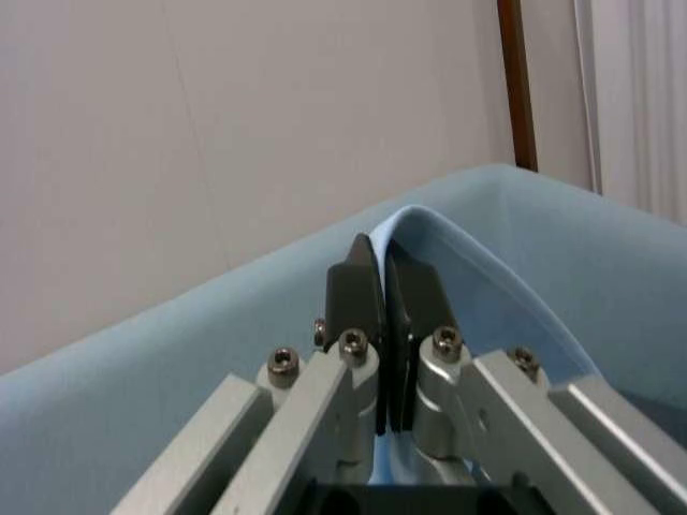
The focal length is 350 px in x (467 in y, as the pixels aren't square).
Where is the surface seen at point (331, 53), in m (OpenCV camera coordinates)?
(-0.016, -0.313, 0.697)

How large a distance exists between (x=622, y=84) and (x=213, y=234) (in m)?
1.117

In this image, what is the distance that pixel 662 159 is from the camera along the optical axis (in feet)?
3.050

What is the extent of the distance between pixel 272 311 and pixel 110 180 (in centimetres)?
30.6

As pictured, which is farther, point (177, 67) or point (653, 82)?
point (653, 82)

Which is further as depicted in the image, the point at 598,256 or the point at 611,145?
the point at 611,145

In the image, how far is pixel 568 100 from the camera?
103.4cm

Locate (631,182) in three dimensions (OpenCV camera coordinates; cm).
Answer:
(84.7, -16.9, 99.4)

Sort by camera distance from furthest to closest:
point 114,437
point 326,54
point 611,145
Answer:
point 611,145 > point 326,54 > point 114,437

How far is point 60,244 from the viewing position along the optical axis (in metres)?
0.546

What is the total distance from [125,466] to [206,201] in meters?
0.338

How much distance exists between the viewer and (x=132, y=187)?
22.51 inches

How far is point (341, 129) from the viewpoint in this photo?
729 mm

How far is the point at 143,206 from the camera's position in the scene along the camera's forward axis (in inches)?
22.99

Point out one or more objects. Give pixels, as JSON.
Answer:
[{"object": "blue shirt", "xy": [472, 259]}]

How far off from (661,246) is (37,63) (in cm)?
96.6

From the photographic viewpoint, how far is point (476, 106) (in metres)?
0.885

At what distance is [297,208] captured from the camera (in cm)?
70.7
